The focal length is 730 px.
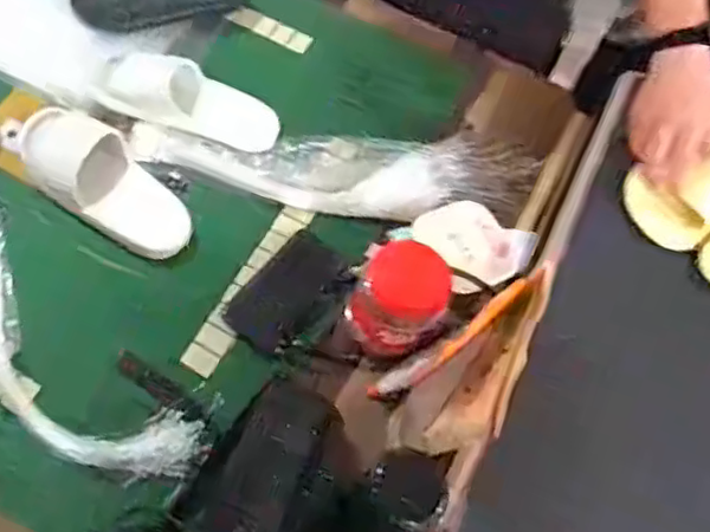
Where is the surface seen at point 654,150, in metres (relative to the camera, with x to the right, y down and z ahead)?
(0.326, -0.135, 0.910)

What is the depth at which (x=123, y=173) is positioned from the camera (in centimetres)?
86.8

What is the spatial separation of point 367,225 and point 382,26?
0.361 meters

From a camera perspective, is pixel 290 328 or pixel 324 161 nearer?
pixel 290 328

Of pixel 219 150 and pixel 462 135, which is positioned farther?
pixel 462 135

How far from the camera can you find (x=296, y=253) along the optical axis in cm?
92.5

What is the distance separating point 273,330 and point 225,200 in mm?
194

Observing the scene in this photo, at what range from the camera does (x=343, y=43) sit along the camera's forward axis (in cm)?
113.3

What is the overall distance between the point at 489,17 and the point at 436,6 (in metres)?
0.114

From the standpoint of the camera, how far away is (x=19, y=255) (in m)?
0.849

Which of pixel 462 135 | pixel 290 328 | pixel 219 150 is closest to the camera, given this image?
pixel 290 328

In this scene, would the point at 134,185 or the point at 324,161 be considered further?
the point at 324,161

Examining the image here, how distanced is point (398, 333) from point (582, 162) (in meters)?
0.336

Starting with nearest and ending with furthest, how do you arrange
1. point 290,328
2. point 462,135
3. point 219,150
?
point 290,328
point 219,150
point 462,135

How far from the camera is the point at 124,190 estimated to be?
34.39 inches

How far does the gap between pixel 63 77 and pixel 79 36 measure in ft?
0.239

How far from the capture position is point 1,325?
775 millimetres

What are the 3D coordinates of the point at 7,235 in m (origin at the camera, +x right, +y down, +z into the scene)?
(-0.431, -0.037, 0.842)

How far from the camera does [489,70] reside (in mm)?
1157

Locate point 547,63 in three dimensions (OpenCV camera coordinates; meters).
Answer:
(0.383, -0.430, 1.615)

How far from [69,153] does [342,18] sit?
0.478 m

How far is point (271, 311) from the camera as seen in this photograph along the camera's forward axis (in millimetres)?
876

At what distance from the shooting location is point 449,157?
102.4cm
